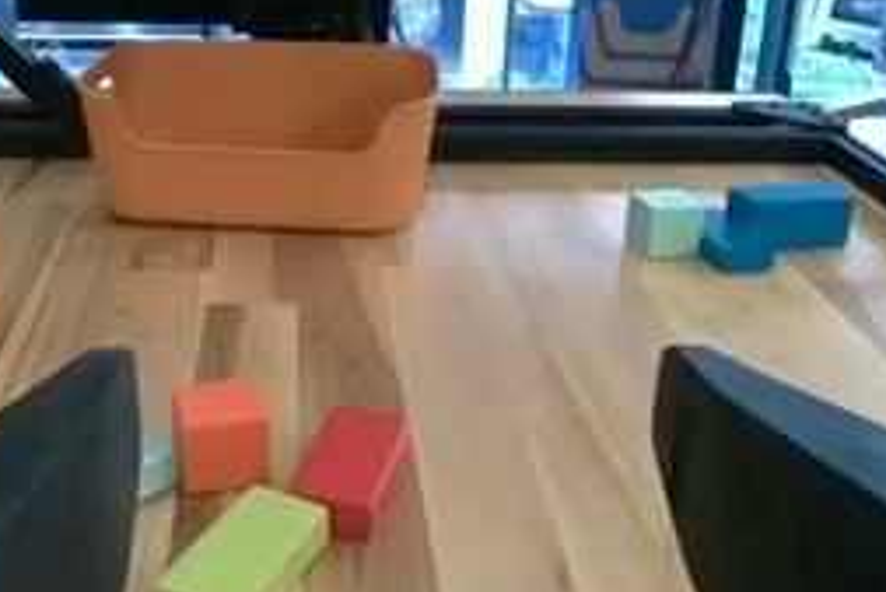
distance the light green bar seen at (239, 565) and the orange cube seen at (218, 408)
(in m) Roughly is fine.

~0.07 m

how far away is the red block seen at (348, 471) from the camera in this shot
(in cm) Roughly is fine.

That's 40 cm.

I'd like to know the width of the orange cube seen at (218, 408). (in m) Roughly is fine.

It measures about 0.03 m.

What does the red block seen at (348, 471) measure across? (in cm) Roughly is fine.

Probably around 3 cm.

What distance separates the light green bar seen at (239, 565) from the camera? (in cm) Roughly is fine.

I'd estimate 35 cm.

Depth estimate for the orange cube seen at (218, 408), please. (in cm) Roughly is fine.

The depth is 41 cm.

